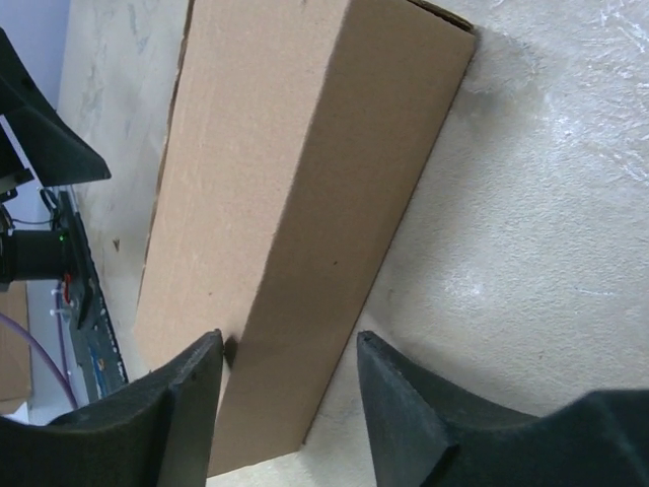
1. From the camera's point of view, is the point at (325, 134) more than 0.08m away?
Yes.
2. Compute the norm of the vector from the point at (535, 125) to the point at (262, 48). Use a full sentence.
The 3D distance between the point at (535, 125) and the point at (262, 48) comes to 0.082m.
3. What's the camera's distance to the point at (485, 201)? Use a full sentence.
From the look of it, the point at (485, 201) is 0.136m from the camera.
